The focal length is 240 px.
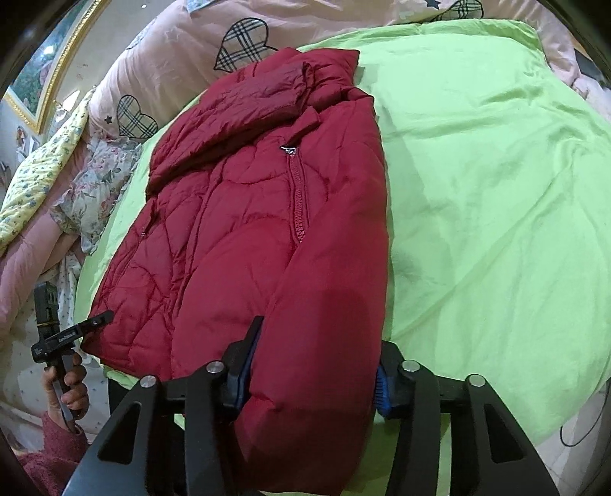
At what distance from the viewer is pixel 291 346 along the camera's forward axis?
0.078 metres

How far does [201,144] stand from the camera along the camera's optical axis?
0.303 m

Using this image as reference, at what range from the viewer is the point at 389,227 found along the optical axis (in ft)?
0.541

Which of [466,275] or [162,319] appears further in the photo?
[162,319]

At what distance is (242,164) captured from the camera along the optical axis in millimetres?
260

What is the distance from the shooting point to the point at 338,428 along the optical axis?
6.1 centimetres

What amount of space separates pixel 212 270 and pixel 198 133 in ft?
0.936

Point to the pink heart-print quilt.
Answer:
(183,64)

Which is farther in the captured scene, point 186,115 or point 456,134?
point 186,115

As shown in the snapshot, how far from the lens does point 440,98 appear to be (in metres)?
0.210

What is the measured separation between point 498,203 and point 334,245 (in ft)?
0.462

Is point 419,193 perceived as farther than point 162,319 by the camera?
No

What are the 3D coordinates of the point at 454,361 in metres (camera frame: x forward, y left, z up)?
(0.108, -0.083, -0.059)

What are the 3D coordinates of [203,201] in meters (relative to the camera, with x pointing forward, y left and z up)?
(0.279, 0.140, 0.076)

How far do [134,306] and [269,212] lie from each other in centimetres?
23.4

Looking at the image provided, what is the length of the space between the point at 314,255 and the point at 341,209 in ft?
0.094

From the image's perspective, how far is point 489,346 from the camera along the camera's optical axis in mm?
101

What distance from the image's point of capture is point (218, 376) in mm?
69
